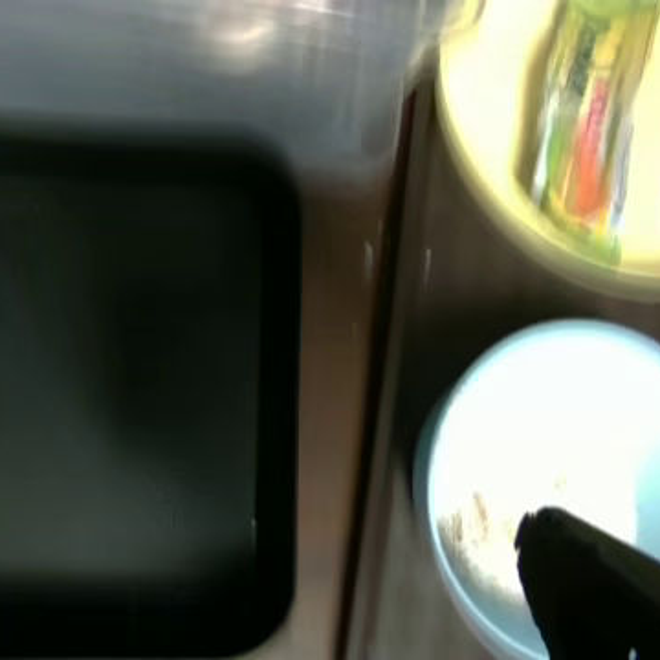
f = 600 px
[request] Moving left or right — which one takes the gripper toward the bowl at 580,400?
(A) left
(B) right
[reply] B
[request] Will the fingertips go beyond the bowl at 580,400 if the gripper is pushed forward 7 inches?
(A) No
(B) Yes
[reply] B
